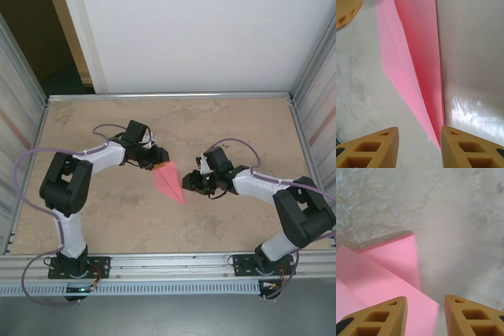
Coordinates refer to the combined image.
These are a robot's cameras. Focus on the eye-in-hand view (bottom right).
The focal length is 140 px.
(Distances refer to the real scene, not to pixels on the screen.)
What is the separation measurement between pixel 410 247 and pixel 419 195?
0.052m

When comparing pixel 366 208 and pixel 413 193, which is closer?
pixel 366 208

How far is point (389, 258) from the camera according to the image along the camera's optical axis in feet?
0.420

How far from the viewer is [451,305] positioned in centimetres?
7.4

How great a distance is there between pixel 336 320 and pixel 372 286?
3.9cm

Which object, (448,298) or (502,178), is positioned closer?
(448,298)

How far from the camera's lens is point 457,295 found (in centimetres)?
24.7

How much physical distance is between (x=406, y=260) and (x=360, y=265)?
0.051 m

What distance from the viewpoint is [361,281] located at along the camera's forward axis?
0.106 metres

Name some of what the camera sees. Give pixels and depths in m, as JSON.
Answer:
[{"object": "paper", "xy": [375, 280], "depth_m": 0.113}]

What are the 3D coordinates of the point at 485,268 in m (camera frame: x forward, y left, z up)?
(0.313, -0.154, -0.040)

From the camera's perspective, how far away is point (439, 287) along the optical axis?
19.8 centimetres

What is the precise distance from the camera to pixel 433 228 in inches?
6.25

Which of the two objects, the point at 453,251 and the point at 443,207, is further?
the point at 453,251

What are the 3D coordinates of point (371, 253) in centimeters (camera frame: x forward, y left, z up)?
(11.5, 4.0, -0.1)

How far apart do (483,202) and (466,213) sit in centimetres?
5.4

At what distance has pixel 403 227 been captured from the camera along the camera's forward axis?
0.130 metres

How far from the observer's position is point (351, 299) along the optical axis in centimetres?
11.4
